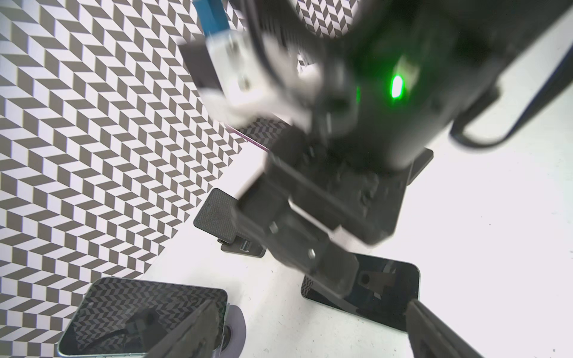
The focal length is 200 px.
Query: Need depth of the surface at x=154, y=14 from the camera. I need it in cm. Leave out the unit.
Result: 46
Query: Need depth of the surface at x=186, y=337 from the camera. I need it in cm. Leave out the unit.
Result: 7
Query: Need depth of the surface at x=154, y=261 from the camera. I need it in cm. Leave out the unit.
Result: 54
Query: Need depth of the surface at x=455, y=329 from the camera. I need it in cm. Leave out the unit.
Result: 20
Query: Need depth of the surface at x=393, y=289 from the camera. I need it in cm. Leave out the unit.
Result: 24
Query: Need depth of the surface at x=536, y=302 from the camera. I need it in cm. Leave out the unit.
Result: 18
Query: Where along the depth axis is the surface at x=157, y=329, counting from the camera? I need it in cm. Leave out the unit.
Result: 23
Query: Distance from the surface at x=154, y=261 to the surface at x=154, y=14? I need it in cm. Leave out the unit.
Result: 56
